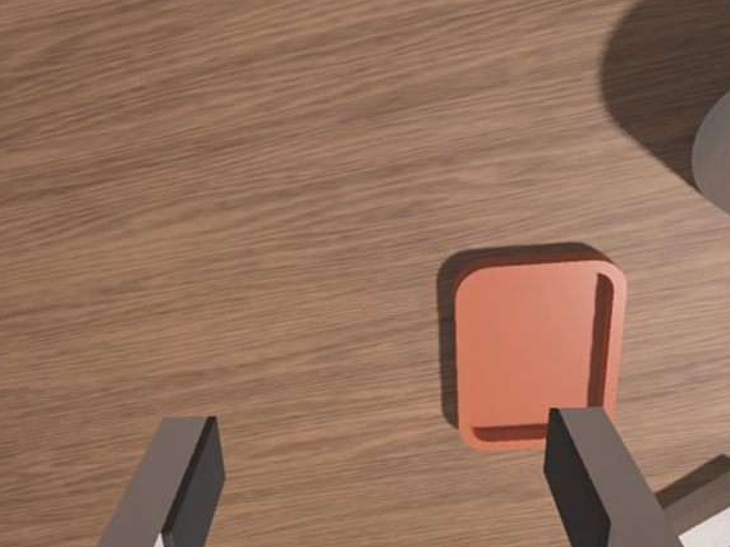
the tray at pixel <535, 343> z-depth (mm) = 407
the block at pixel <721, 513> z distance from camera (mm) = 435
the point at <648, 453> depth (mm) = 447
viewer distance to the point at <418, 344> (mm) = 413
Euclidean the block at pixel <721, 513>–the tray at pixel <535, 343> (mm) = 188
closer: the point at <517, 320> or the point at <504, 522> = point at <517, 320>
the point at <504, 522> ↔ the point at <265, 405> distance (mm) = 206
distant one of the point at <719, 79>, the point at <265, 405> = point at <265, 405>
